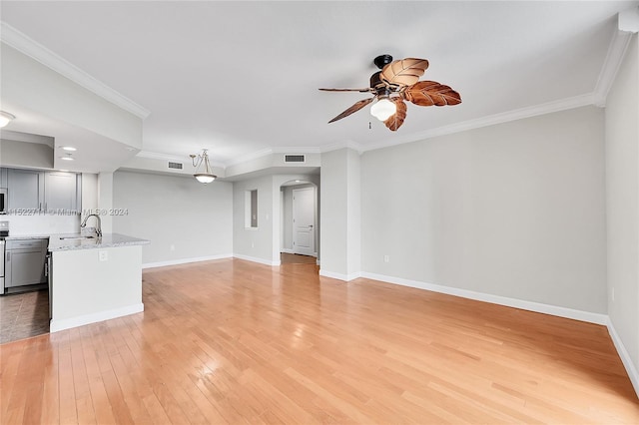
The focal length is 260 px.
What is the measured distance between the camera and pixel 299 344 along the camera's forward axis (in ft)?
8.26

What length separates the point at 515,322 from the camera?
2.99 metres

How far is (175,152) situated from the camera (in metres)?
5.47

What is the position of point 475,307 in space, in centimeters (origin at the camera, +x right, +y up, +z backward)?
(211, -128, -347)

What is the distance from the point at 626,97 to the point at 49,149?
7664mm

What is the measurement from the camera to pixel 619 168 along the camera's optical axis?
231cm

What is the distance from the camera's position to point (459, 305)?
11.6 ft

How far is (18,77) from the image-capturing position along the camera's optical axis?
2.04 m

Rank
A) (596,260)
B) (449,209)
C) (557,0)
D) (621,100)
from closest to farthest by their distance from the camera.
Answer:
(557,0)
(621,100)
(596,260)
(449,209)

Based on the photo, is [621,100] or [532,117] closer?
[621,100]

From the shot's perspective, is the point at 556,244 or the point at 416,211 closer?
the point at 556,244

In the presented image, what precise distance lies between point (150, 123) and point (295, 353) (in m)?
3.75

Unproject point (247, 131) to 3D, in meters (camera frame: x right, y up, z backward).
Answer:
(-1.18, 1.33, -4.21)

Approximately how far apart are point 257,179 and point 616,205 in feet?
20.8

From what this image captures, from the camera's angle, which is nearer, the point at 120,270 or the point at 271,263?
the point at 120,270

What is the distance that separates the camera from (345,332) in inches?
109

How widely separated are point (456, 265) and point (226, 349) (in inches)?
133

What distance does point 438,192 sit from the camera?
4.13 m

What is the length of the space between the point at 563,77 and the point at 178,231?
7.50 metres

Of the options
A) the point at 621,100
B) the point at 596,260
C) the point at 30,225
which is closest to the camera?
the point at 621,100

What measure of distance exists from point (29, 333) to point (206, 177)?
132 inches

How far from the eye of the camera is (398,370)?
6.89 ft

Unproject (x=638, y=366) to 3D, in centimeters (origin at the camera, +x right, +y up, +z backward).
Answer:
(226, -109, -183)
